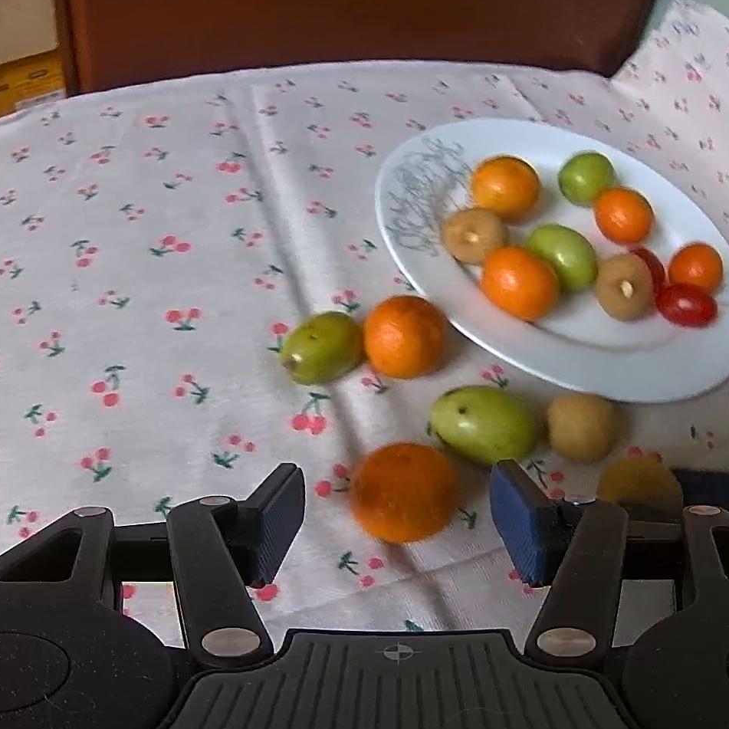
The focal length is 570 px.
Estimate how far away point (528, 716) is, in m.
0.05
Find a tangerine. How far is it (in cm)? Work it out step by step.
Pixel: (403, 490)
Edge pixels: (350, 507), (460, 479)
Apparent size = √((460 − 350)² + (507 − 479)²) = 114 px
Physical size ≈ 3.4 cm
Distance from the camera = focal length × physical size ÷ apparent size = 570 × 3.4 ÷ 114 = 17.0 cm
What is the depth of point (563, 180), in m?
0.29
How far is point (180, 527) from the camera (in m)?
0.09
